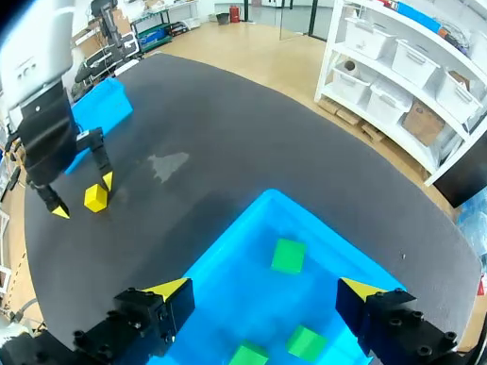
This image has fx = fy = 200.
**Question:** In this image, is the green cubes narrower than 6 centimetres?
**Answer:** Yep

